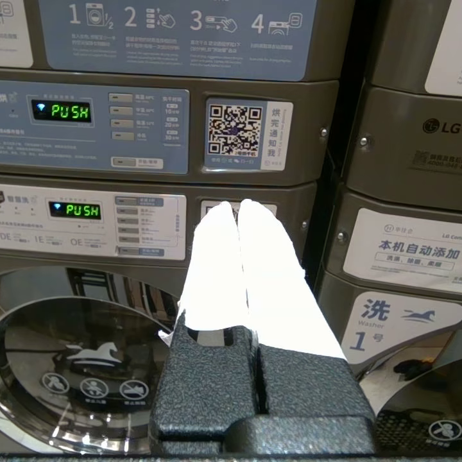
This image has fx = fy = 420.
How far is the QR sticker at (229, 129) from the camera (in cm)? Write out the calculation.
Actual size ≈ 6.3 cm
Opposite edges: (208, 128), (260, 131)
Apparent size = sqrt((260 - 208)^2 + (131 - 128)^2) = 52 px
Distance = focal length * actual size / apparent size = 420 * 6.3 / 52 = 50.9 cm
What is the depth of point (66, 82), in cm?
47.3
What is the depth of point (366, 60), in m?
0.49
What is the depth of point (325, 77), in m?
0.47
